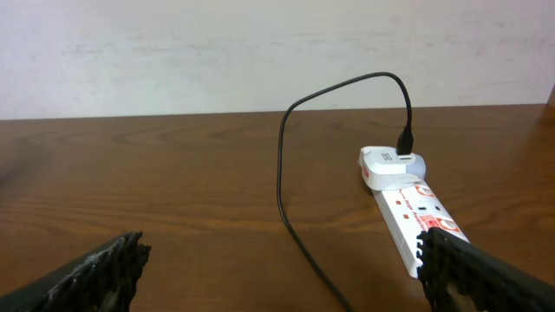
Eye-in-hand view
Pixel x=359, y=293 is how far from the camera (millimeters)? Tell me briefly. Somewhere near 251 millimeters.
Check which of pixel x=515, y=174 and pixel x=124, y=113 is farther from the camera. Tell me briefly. Pixel x=124, y=113 lies farther out.
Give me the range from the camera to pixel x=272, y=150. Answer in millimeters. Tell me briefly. Around 476 millimeters.
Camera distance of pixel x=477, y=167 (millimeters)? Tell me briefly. Depth: 404 millimeters.
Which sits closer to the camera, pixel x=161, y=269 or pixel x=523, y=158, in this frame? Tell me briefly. I'd say pixel x=161, y=269.
